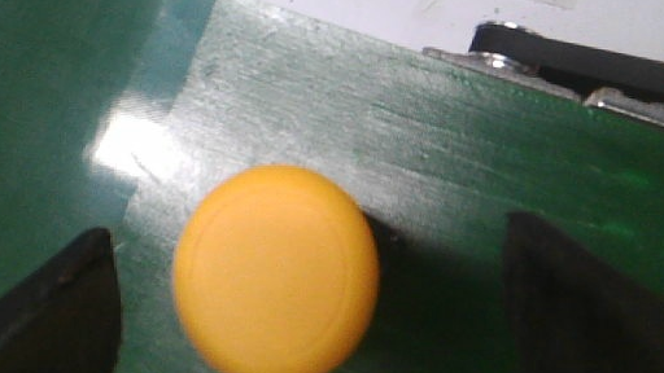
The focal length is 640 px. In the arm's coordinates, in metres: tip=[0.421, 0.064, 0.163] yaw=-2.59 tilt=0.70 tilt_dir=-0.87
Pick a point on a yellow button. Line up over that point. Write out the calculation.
Yellow button: at (276, 270)
Spot straight below the gripper: (322, 273)
Error right in the image ≈ -0.009 m
Error up in the image ≈ 0.001 m
Image right, in the arm's axes = (cos(yaw), sin(yaw)) = (cos(-2.59), sin(-2.59)) = (-0.852, -0.524)
Image up, in the arm's axes = (-sin(yaw), cos(yaw)) = (0.524, -0.852)
Move = error right · image right + error up · image up = -0.009 · (-0.852, -0.524) + 0.001 · (0.524, -0.852) = (0.008, 0.004) m
New position = tip + move = (0.421, 0.064) + (0.008, 0.004) = (0.429, 0.068) m
Length of the move = √(0.008² + 0.004²) = 0.009 m
Lined up to begin with (within 0.02 m)? 0.009 < 0.02, so yes
